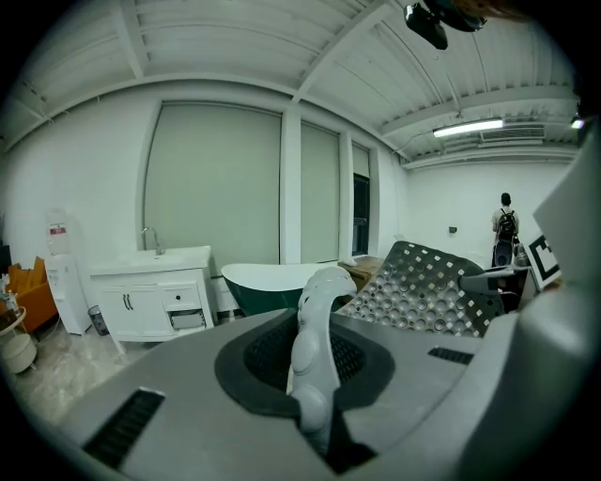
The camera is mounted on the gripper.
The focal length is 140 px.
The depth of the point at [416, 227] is 310 cm.
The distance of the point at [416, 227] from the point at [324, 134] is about 318 cm.
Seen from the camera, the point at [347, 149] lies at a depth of 206 cm.
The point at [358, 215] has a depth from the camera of 266 cm.
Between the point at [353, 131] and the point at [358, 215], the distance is 156 cm.
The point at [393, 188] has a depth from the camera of 280 cm.
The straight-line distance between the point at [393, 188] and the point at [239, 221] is 323 cm.
